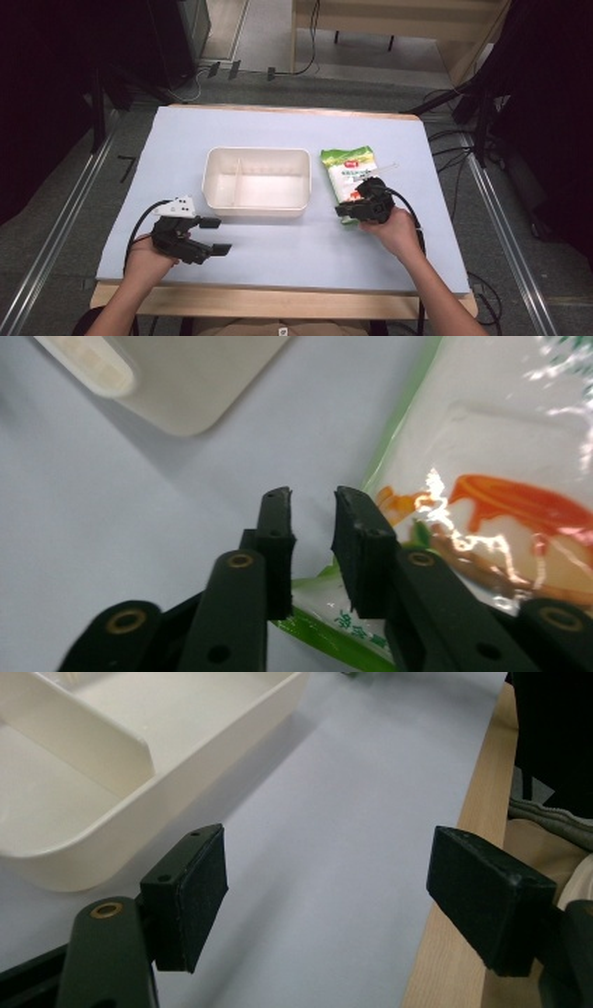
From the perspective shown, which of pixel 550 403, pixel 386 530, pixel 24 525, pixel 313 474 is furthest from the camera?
pixel 24 525

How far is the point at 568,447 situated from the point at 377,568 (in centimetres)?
7.4

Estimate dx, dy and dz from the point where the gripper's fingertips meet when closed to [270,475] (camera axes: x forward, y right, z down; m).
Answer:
(0.032, -0.021, -0.020)

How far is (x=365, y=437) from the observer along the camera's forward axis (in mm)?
136

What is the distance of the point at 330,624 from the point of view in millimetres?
93

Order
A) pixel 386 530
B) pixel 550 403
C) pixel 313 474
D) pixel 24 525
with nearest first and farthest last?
1. pixel 386 530
2. pixel 550 403
3. pixel 313 474
4. pixel 24 525

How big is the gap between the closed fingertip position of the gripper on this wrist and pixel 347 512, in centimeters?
2.9

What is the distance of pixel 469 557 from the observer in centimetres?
9.1

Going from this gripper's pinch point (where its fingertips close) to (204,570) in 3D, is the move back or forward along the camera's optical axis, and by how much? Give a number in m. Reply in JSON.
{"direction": "forward", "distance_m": 0.026}

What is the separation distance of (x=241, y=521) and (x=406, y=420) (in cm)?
8.2

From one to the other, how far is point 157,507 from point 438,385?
0.465ft

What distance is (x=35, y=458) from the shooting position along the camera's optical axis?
0.664ft

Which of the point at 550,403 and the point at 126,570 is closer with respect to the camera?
the point at 550,403

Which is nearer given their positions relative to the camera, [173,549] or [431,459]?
[431,459]

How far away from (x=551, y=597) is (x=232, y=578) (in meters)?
0.086

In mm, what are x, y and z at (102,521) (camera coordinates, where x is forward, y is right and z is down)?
(167, -107, 10)

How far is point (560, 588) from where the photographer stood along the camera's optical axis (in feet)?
0.269

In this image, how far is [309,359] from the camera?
0.159 metres

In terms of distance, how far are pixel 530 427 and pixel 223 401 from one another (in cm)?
12.7

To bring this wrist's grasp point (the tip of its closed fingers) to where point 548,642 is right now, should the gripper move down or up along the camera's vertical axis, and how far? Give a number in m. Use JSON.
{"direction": "down", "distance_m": 0.017}

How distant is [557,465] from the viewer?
91 mm

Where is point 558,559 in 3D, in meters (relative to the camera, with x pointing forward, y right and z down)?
(0.084, 0.073, 0.015)

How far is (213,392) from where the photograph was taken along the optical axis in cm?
14.2

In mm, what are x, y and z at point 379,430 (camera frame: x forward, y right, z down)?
(135, 37, -33)

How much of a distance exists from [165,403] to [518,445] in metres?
0.132

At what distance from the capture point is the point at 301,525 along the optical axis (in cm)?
13.2

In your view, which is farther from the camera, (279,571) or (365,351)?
(365,351)
